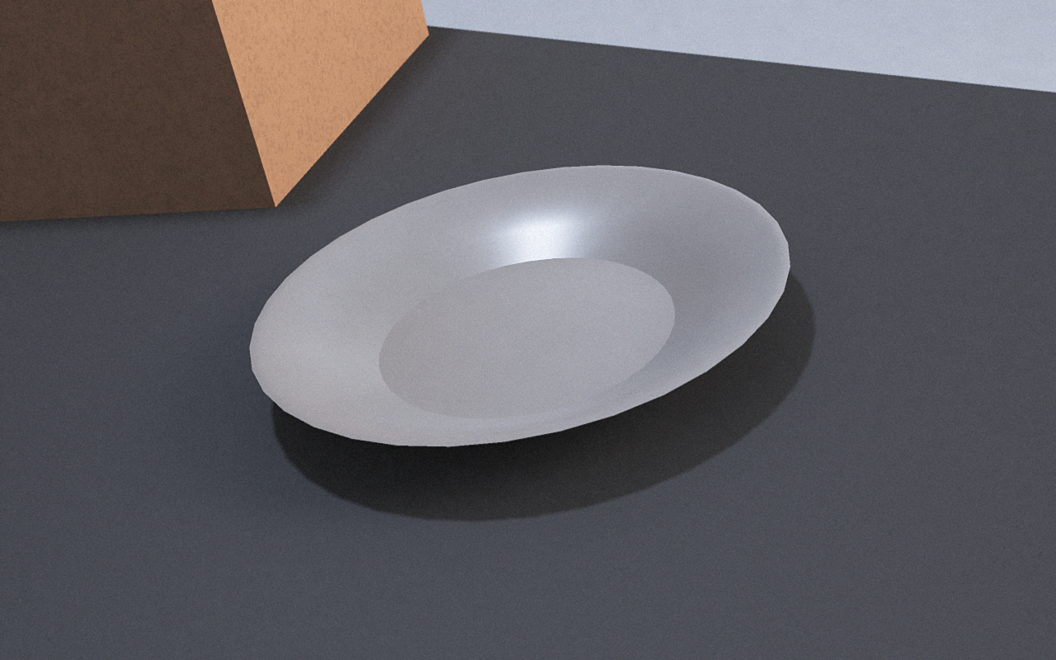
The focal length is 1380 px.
> What depth would a depth sensor at the camera report for the plate at (520, 305), in centimetres? No need to be exact. Write numbers in words.
forty-six centimetres
> Is it the case that the spot at (16, 78) lies farther from the camera than the spot at (751, 332)? Return a boolean.
true
> Work out which of the spot at (536, 89) and the spot at (107, 400) is closer to the camera.
the spot at (107, 400)
> the spot at (333, 362) further than 67 centimetres from cam
Return a boolean.
false
